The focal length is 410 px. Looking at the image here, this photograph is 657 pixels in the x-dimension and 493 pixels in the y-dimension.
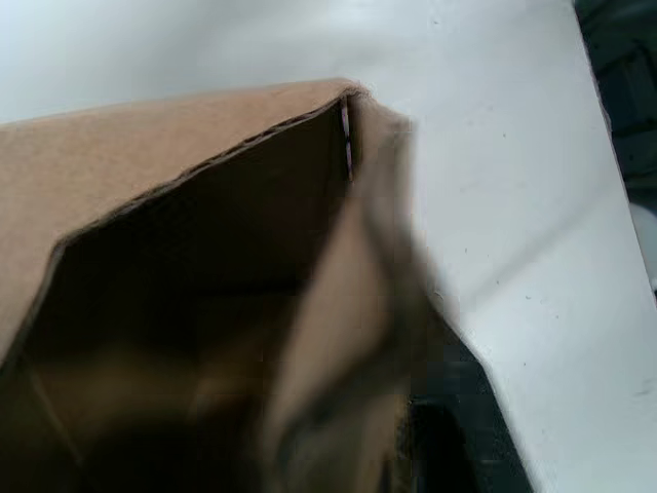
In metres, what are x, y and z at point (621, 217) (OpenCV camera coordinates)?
(0.137, -0.012, 0.186)

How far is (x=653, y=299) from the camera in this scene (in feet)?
0.610

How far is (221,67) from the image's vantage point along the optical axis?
167 mm

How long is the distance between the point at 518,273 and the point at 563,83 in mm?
90

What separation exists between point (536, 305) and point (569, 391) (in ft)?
0.137

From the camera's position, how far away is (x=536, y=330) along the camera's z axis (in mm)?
180

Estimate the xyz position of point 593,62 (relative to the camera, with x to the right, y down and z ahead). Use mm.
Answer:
(129, -87, 193)

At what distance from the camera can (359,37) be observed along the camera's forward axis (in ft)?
0.576

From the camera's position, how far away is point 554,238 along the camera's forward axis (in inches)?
7.19

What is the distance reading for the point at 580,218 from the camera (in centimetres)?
18.4

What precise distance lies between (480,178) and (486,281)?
46mm

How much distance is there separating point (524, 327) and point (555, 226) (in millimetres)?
48

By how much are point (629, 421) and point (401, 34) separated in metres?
0.203

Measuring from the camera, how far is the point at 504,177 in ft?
0.594

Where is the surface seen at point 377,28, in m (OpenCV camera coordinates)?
(0.022, -0.094, 0.177)

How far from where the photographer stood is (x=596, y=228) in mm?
185

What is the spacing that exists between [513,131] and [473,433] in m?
0.162

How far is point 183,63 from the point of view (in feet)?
0.547
